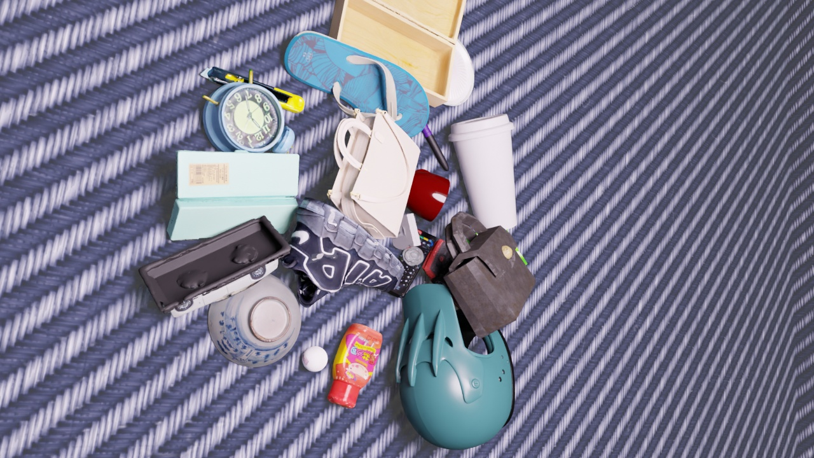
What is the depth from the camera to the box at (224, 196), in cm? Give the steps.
Opposite edges: (173, 204), (297, 204)
Physical size across the line of sight ≈ 18.2 cm
Size in the image = 297 - 173 = 124 px
Focal length ≈ 580 px
Distance = focal length × physical size / size in the image = 580 × 18.2 / 124 = 85.1 cm
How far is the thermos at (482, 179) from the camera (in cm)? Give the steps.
Opposite edges: (483, 117), (487, 228)
Physical size across the line of sight ≈ 22.4 cm
Size in the image = √((487 - 483)² + (228 - 117)²) = 111 px
Distance = focal length × physical size / size in the image = 580 × 22.4 / 111 = 117.0 cm
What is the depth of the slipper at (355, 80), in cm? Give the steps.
Opposite edges: (288, 44), (429, 114)
Physical size across the line of sight ≈ 27.4 cm
Size in the image = √((429 - 288)² + (114 - 44)²) = 157 px
Distance = focal length × physical size / size in the image = 580 × 27.4 / 157 = 101.2 cm
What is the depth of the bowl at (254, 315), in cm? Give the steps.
Opposite edges: (215, 347), (299, 305)
Physical size across the line of sight ≈ 14.2 cm
Size in the image = √((299 - 215)² + (347 - 305)²) = 94 px
Distance = focal length × physical size / size in the image = 580 × 14.2 / 94 = 87.6 cm
